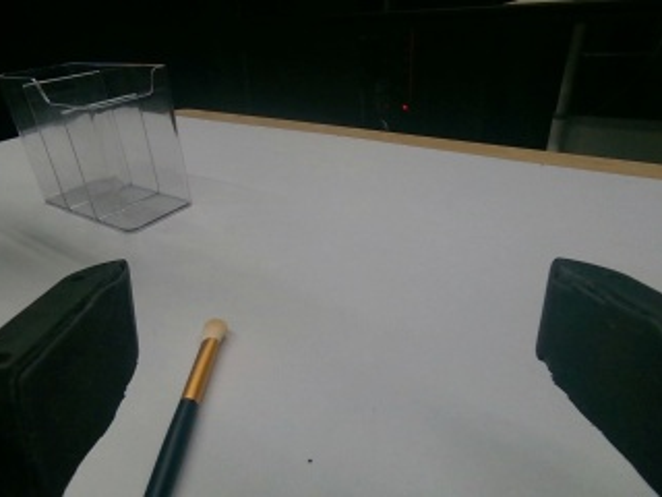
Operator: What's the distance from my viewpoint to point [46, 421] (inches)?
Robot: about 2.3 inches
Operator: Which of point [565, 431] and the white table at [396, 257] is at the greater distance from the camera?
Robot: the white table at [396, 257]
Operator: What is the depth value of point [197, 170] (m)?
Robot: about 0.408 metres
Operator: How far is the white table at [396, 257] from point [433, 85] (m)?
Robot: about 1.760 metres
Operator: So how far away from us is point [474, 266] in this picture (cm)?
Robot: about 25.0 centimetres
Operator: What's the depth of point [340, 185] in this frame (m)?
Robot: about 0.362 metres
